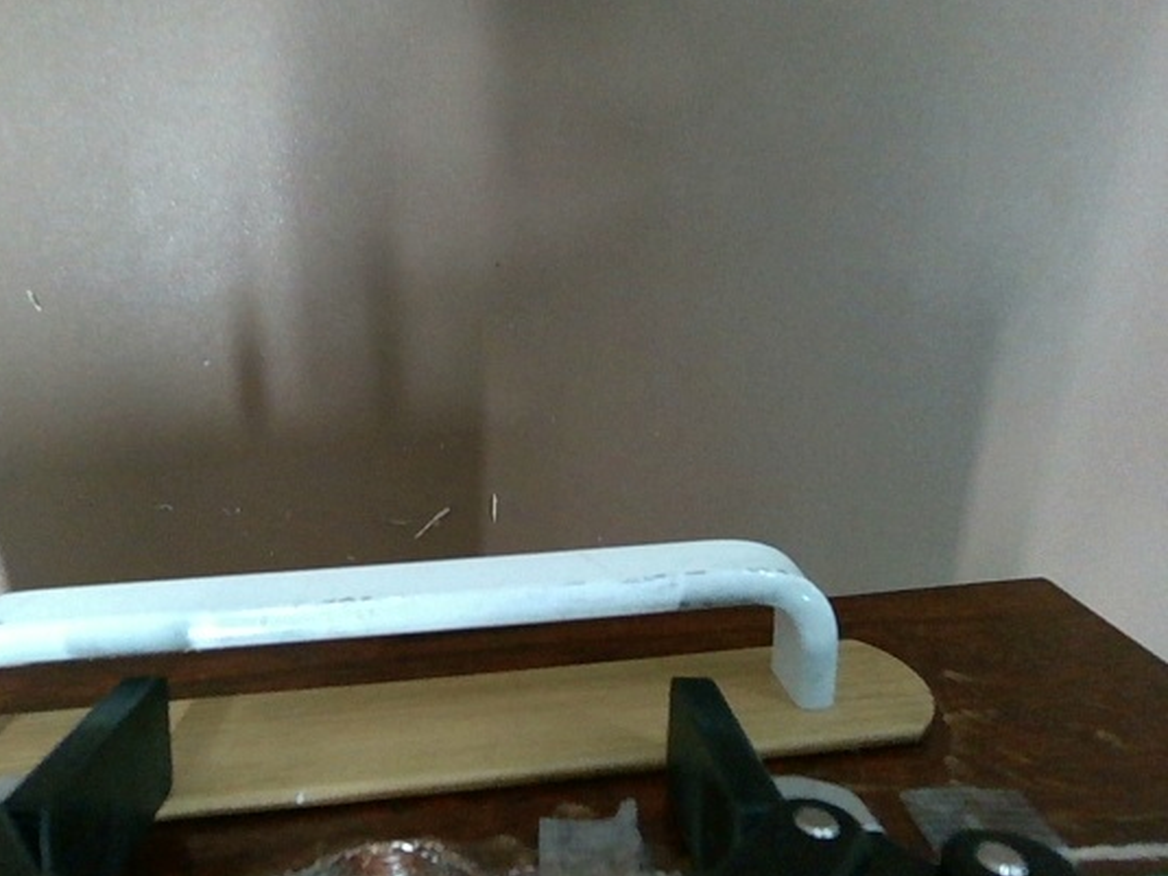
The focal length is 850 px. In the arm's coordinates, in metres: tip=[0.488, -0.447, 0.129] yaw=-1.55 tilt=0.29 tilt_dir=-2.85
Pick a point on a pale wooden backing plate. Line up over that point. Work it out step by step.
Pale wooden backing plate: at (485, 730)
Going straight down, the gripper lands at: (412, 421)
Offset right in the picture ≈ 0.011 m
Offset up in the picture ≈ -0.006 m
Picture right, in the arm's axes = (cos(yaw), sin(yaw)) = (cos(-1.55), sin(-1.55)) = (0.021, -1.000)
Picture up, in the arm's axes = (-sin(yaw), cos(yaw)) = (1.000, 0.021)
Move = offset right × picture right + offset up × picture up = 0.011 × (0.021, -1.000) + (-0.006) × (1.000, 0.021) = (-0.006, -0.011) m
Goal = tip + move = (0.488, -0.447) + (-0.006, -0.011) = (0.482, -0.458) m
Length of the move = √((-0.006)² + (-0.011)²) = 0.013 m
Lined up to begin with (within 0.02 m)? 0.013 < 0.02, so yes
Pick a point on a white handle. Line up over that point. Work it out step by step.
White handle: at (20, 628)
Going straight down, the gripper lands at: (412, 421)
Offset right in the picture ≈ -0.068 m
Offset up in the picture ≈ 0.026 m (as if seen from straight overhead; perspective puts the point's pixel below the landing spot)
Picture right, in the arm's axes = (cos(yaw), sin(yaw)) = (cos(-1.55), sin(-1.55)) = (0.021, -1.000)
Picture up, in the arm's axes = (-sin(yaw), cos(yaw)) = (1.000, 0.021)
Move = offset right × picture right + offset up × picture up = -0.068 × (0.021, -1.000) + 0.026 × (1.000, 0.021) = (0.025, 0.069) m
Goal = tip + move = (0.488, -0.447) + (0.025, 0.069) = (0.513, -0.378) m
Length of the move = √(0.025² + 0.069²) = 0.073 m
Lined up to begin with (within 0.02 m)? 0.073 ≥ 0.02, so no
